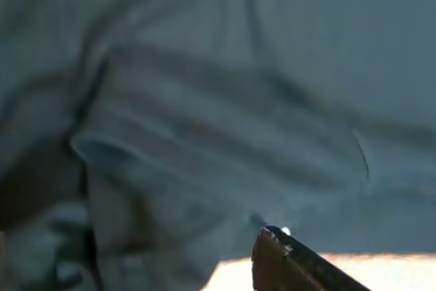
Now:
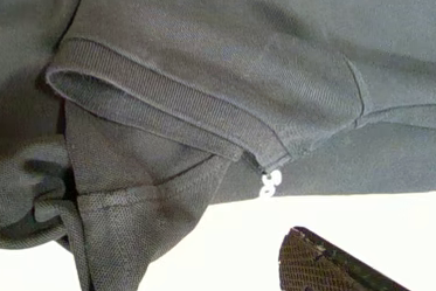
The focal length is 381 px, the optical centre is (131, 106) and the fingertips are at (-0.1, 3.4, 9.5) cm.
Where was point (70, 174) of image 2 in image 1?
[91, 236]
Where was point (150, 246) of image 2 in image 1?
out of view
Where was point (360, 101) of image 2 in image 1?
[365, 167]
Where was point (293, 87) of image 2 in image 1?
[300, 154]
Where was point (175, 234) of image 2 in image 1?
out of view
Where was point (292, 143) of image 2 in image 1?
[300, 206]
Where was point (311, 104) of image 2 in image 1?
[317, 171]
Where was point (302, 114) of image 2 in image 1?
[309, 180]
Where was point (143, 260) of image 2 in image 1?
out of view
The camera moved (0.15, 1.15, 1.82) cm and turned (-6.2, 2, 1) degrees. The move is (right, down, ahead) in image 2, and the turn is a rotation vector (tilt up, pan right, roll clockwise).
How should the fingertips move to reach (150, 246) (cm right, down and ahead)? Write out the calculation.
Same point in image 1: out of view, so can't triangulate
Estimated depth ≈ 17.4 cm
Right of the camera = (x - centre x) × depth / focal length = (150 - 131) × 17.4 / 381 = 0.9 cm
Down from the camera = (y - centre y) × depth / focal length = (246 - 106) × 17.4 / 381 = 6.4 cm
From the fingertips = (right, down, depth) - fingertips = (0.9, 6.4, 17.4) - (-0.1, 3.4, 9.5) = (1.0, 3.0, 7.9) cm
Is that point where the fingertips would close? no
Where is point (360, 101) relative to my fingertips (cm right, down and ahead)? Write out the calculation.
Same point in image 1: (365, 167)
Lens distortion: small
Corrected for the turn = (365, 167) rotated by (6.2, -2, -1) degrees = (345, 121)
Parallax in y = 121 - 101 = 20 px
Pixels from centre = 121 - 106 = 15 px
Depth = (focal length × move down - pixels from centre × move ahead) / parallax = (381 × 1.15 - 15 × 1.82) / 20 = (438.15 - 27.3) / 20 = 410.85 / 20 = 20.5 cm
Right of the camera = (x - centre x) × depth / focal length = (360 - 131) × 20.5 / 381 = 12.3 cm
Down from the camera = (y - centre y) × depth / focal length = (101 - 106) × 20.5 / 381 = -0.3 cm
From the fingertips = (right, down, depth) - fingertips = (12.3, -0.3, 20.5) - (-0.1, 3.4, 9.5) = (12.4, -3.7, 11.0) cm
Is that point where the fingertips would close? no
